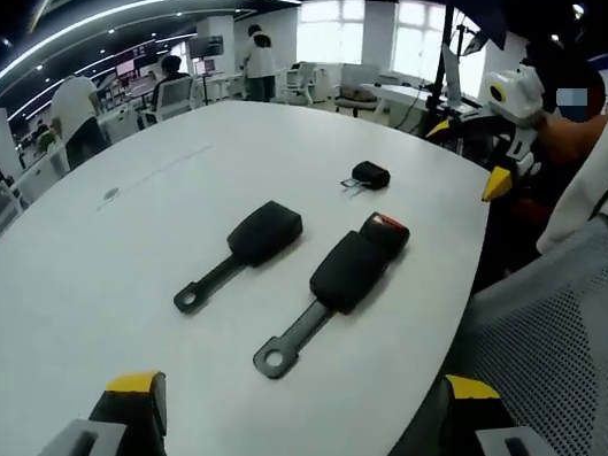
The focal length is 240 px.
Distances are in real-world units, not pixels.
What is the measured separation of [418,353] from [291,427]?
0.120m

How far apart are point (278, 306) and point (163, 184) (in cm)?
29.4

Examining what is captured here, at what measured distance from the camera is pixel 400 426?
0.122 metres

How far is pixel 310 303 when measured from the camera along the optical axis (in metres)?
0.204

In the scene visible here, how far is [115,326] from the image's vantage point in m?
0.162

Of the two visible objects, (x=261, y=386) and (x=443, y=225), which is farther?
(x=443, y=225)

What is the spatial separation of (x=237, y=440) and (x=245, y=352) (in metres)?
0.071

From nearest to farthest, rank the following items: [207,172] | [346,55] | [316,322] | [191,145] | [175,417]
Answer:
[175,417] → [316,322] → [207,172] → [191,145] → [346,55]

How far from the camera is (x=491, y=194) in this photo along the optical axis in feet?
0.704

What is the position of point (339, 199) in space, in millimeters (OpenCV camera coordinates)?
(48, -40, 329)

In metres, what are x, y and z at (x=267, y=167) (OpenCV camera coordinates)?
(-0.060, -0.101, 0.391)

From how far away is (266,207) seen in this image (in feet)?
0.866

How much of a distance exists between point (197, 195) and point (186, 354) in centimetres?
22.8

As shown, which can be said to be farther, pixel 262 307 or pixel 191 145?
pixel 191 145

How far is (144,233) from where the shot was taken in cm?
26.0

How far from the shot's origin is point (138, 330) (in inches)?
6.51

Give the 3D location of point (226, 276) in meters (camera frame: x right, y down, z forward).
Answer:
(-0.073, 0.045, 0.221)

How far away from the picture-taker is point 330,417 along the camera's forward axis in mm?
131

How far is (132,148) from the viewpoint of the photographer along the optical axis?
0.519 m

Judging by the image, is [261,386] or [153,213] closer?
[261,386]

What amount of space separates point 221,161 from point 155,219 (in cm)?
17.3

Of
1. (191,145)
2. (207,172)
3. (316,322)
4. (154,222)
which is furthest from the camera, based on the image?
(191,145)

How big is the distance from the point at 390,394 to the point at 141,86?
364.6 cm
